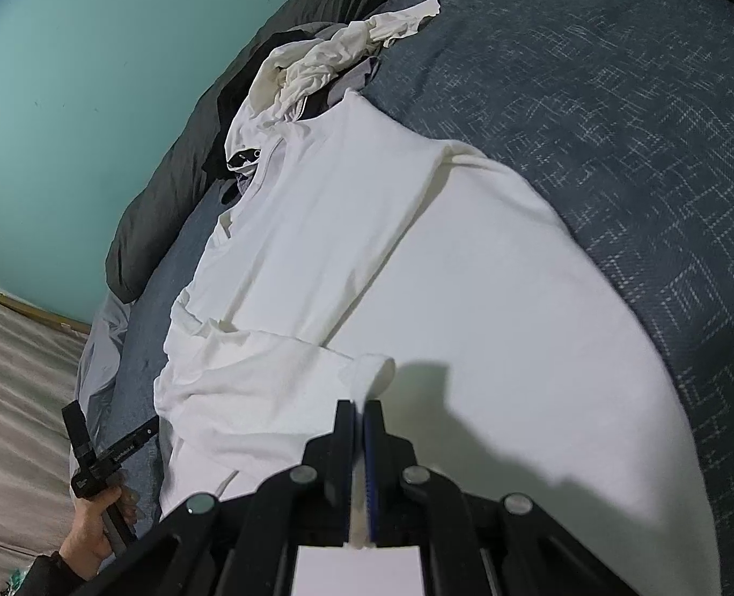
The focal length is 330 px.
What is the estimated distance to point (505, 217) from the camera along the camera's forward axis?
13.2 cm

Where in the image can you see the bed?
(652, 145)

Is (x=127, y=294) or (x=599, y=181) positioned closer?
(x=599, y=181)

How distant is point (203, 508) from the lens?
60mm

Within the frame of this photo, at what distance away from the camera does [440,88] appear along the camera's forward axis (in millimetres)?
226

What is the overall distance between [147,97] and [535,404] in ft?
4.379

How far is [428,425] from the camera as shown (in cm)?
12.3

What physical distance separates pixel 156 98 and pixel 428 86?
1.123 m

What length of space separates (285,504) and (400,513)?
0.092 feet

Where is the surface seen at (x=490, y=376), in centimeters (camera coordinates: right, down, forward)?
(4.5, 2.8, 11.2)

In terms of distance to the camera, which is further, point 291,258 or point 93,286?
point 93,286

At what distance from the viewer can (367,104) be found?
0.891ft

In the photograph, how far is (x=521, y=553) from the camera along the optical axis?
0.153 feet

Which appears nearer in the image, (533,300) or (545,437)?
(545,437)

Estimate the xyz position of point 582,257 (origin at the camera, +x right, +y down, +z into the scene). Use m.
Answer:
(0.075, -0.016, 0.097)

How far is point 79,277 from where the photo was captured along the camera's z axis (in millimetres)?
1307

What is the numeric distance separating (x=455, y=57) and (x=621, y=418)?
0.294 m

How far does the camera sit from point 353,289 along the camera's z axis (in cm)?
19.0
